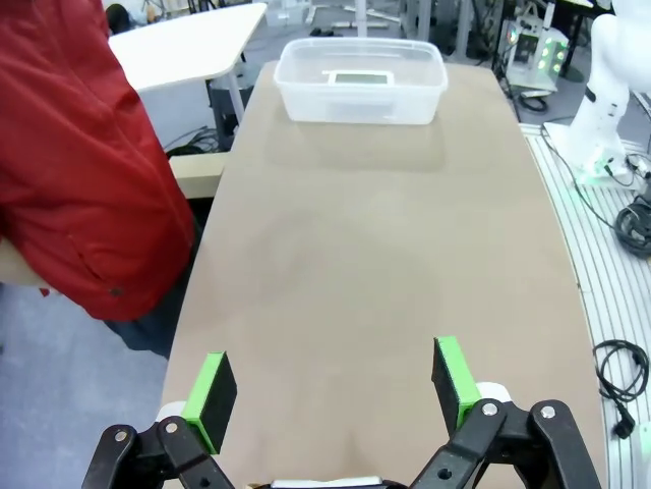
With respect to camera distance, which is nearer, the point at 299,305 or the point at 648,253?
the point at 299,305

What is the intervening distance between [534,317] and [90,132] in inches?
26.57

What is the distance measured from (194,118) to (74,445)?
80.76 inches

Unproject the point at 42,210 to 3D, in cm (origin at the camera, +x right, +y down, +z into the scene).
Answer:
(-39.7, -5.6, 40.4)

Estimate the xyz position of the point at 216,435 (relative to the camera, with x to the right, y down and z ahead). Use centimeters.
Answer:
(-3.8, 6.3, 11.2)

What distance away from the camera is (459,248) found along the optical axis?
0.535m

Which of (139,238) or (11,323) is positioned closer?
(139,238)

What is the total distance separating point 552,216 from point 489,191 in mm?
123

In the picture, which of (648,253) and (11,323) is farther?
(11,323)

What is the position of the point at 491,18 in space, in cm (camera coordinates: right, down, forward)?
(121.1, -171.0, 216.6)

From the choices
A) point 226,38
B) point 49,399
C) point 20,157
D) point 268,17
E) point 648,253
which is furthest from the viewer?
point 268,17

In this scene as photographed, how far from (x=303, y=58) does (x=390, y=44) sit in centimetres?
19.2

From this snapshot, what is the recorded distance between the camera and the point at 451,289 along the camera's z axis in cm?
49.9

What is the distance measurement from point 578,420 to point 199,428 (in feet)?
1.610

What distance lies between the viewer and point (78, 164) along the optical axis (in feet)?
1.354

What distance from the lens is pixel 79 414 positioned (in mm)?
1259

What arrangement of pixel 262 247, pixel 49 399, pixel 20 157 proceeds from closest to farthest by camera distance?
1. pixel 20 157
2. pixel 262 247
3. pixel 49 399

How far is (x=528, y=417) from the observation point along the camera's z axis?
3.45 inches

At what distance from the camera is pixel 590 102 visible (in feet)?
2.208

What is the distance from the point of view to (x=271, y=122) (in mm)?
727

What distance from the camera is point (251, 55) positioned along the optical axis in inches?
104.13

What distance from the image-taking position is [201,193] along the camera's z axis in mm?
1659

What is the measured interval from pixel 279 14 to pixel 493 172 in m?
3.190
